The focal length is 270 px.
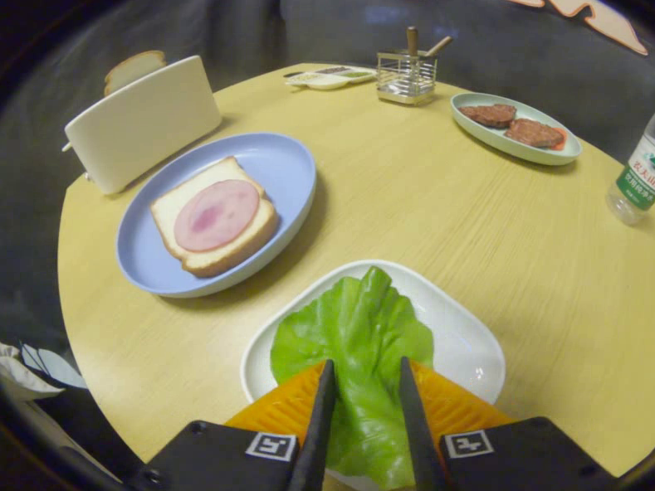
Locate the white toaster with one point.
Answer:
(141, 123)

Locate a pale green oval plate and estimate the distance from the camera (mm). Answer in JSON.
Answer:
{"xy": [510, 148], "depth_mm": 244}

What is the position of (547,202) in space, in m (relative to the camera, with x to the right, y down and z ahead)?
(0.228, -0.058, 0.216)

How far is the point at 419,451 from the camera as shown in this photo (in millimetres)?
57

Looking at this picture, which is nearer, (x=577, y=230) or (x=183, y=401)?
(x=183, y=401)

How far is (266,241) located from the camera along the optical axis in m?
0.208

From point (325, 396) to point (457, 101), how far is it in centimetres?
44.2

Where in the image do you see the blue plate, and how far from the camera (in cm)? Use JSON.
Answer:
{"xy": [274, 165], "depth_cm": 27.1}

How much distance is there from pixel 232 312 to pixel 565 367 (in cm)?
26.0

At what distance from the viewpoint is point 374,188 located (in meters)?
0.255

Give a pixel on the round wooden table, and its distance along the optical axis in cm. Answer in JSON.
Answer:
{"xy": [465, 227], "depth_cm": 21.3}

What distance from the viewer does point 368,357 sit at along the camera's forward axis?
0.132 metres

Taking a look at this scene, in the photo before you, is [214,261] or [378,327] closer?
[378,327]

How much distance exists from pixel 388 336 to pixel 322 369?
1.71 inches

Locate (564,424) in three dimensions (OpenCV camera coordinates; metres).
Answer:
(0.165, 0.150, 0.093)

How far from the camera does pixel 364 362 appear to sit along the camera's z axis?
0.425 feet

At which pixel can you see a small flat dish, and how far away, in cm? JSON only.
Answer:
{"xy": [329, 78], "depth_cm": 46.2}

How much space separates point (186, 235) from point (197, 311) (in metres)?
0.070

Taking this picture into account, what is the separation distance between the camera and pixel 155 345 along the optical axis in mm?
178

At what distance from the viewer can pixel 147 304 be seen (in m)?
0.203

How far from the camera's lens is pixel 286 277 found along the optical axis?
204 millimetres

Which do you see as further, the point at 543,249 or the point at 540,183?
the point at 540,183

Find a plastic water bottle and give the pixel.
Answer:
(647, 165)
